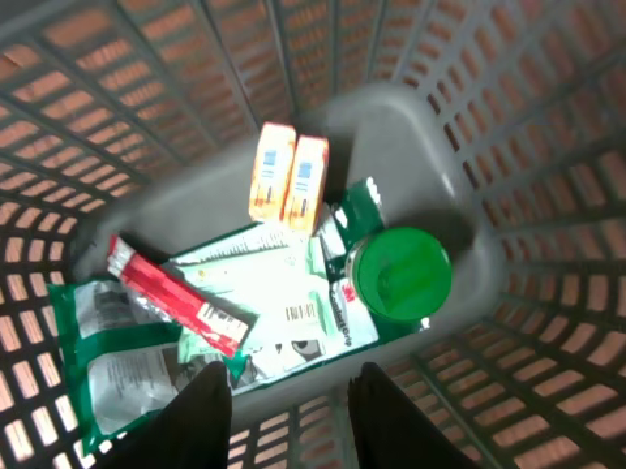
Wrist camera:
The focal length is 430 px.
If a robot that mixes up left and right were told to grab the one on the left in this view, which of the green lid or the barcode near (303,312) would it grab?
the green lid
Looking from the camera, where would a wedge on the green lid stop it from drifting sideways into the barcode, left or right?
left
